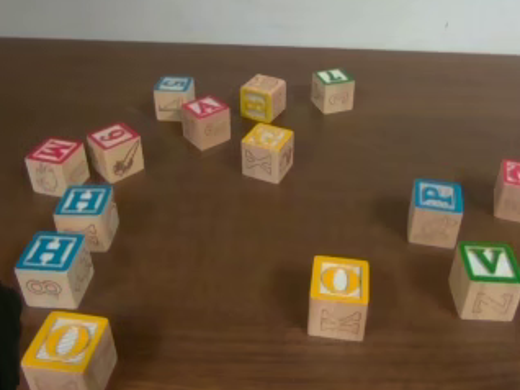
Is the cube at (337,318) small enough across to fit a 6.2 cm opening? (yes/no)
yes
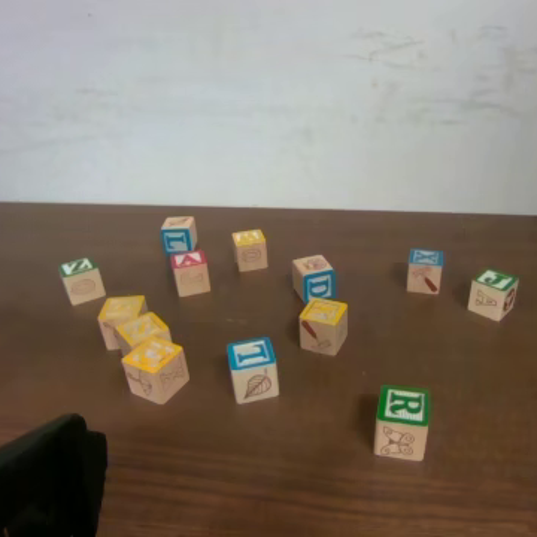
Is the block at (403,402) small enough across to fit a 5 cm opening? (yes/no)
yes
